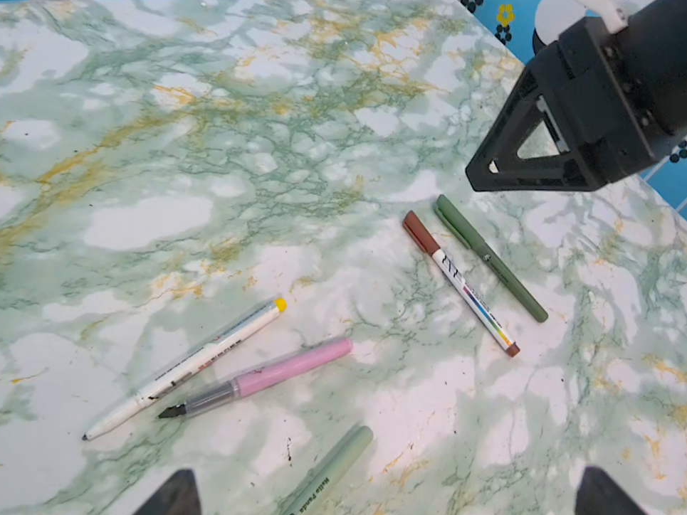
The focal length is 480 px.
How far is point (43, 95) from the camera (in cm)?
36.4
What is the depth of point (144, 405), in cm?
26.5
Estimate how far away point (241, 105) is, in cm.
43.6
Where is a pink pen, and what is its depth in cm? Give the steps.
Position in the image: (301, 363)
Edges: (162, 418), (351, 342)
Size in pixels = √((351 - 162)² + (418 - 342)²) = 204 px
Actual size ≈ 12.0 cm
Distance = focal length · actual size / size in pixels = 480 · 12.0 / 204 = 28.2 cm
